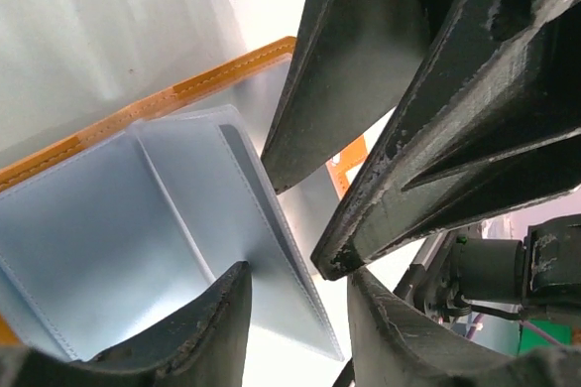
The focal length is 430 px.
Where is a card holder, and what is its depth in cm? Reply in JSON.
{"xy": [91, 248], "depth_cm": 13.2}
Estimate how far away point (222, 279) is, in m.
0.125
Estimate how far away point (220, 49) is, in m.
0.188
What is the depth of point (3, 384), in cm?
3.2
